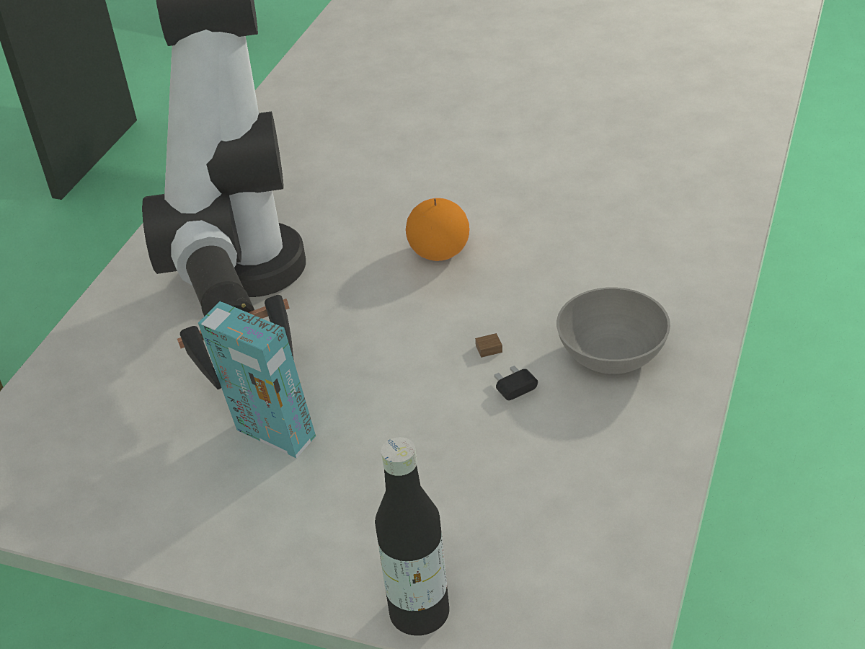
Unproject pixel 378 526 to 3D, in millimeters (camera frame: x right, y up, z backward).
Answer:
(-49, -183, -1128)

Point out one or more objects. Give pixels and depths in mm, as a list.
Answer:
- bowl (613, 329): 1513 mm
- plug (515, 383): 1438 mm

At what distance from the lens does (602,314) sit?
1514mm

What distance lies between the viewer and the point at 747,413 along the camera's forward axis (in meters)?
2.56

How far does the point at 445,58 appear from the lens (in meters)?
2.06

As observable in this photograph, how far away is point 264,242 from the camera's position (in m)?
1.60

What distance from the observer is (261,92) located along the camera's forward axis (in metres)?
2.02

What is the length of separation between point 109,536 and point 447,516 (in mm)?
364

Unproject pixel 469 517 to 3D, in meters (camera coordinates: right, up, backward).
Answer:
(0.039, -0.204, -1.315)

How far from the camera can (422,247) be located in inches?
63.54

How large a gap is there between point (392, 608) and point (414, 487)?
0.545 ft

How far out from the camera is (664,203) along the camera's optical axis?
1712mm

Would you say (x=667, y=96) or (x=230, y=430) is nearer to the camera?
(x=230, y=430)

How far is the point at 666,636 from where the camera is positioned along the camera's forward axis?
3.892ft

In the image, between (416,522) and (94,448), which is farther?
(94,448)

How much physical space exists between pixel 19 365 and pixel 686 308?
1.81m

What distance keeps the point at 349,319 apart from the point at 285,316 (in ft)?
0.57

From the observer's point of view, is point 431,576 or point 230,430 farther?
point 230,430
